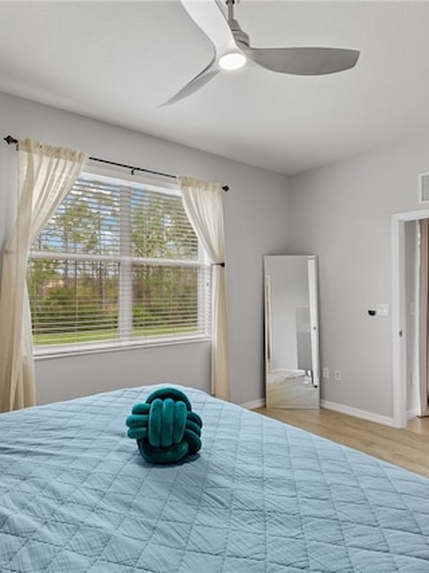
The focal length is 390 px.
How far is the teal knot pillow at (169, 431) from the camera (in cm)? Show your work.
Opposite edges: (164, 387), (164, 465)
Real size ≈ 29.0 cm
Size in pixels = 465 − 387 = 78 px
Depth = focal length × real size / size in pixels = 390 × 29.0 / 78 = 145.0 cm
